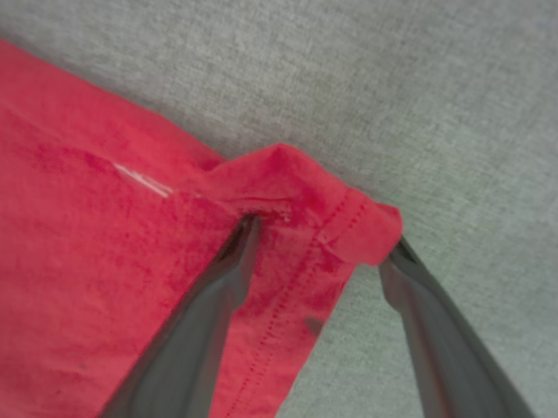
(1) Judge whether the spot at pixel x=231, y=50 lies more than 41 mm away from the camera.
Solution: yep
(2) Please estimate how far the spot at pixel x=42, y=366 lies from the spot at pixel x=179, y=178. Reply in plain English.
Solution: In the real scene, the spot at pixel x=42, y=366 and the spot at pixel x=179, y=178 are separated by 106 mm, point to point.
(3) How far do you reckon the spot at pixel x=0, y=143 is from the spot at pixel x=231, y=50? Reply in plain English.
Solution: The actual distance between the spot at pixel x=0, y=143 and the spot at pixel x=231, y=50 is close to 76 mm.
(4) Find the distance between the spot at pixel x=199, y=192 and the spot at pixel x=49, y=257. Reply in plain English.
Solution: Taking depth into account, the spot at pixel x=199, y=192 and the spot at pixel x=49, y=257 are 61 mm apart.
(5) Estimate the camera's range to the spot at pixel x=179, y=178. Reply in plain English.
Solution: Looking through the camera, the spot at pixel x=179, y=178 is about 88 mm away.
